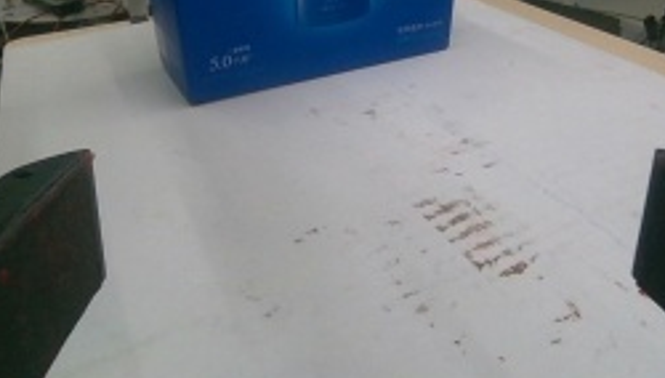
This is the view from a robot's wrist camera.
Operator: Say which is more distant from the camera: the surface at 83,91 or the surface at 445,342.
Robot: surface at 83,91
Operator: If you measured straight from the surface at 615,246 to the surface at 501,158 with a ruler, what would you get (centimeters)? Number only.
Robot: 10.7
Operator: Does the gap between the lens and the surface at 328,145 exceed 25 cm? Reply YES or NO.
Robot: YES
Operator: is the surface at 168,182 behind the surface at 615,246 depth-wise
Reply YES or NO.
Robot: YES
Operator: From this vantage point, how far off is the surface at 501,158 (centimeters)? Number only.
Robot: 42.4
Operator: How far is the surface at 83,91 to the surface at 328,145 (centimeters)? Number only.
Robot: 28.2
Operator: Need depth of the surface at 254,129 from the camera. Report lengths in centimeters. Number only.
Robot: 47.8
